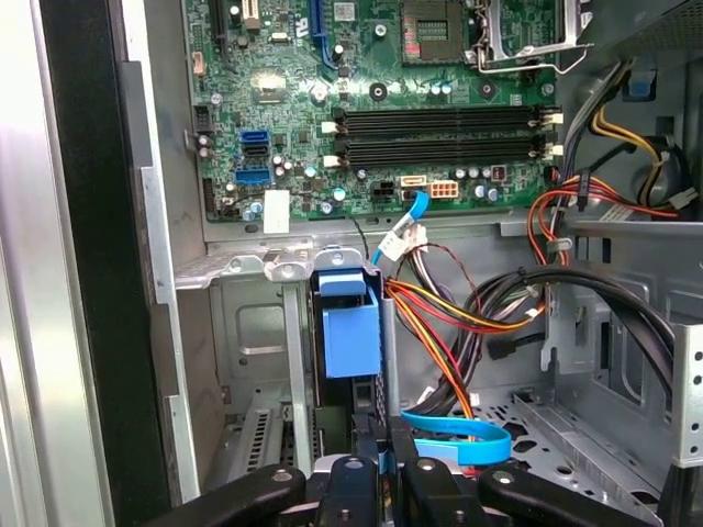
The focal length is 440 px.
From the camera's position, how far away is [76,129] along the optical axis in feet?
0.42

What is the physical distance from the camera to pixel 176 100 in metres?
0.25

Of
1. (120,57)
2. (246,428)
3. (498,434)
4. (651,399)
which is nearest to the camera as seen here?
(120,57)

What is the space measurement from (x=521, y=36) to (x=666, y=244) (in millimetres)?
169

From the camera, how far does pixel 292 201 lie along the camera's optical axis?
0.29 m

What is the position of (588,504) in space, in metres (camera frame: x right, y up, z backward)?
(0.051, -0.051, -0.093)

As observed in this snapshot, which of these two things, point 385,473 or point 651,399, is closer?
point 385,473

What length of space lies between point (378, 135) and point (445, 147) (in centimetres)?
4.6

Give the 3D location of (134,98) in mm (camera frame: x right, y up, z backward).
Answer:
(-67, 53, -134)

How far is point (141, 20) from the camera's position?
0.13 m

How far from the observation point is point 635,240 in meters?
0.24

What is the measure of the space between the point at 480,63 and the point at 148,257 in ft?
0.83

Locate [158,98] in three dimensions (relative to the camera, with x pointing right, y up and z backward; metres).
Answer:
(-0.099, 0.087, -0.220)

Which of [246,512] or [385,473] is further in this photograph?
[385,473]

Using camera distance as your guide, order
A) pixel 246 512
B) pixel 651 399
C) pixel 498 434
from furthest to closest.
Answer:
pixel 651 399, pixel 498 434, pixel 246 512

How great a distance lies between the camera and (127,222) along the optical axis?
0.13m

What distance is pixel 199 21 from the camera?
0.27 m

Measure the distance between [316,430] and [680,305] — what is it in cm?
18.6

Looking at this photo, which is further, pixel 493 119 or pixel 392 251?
pixel 493 119

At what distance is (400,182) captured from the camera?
0.958ft

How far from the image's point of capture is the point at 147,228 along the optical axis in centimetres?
14.0

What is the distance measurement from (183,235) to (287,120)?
0.332ft

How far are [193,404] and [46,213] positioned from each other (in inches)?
5.40
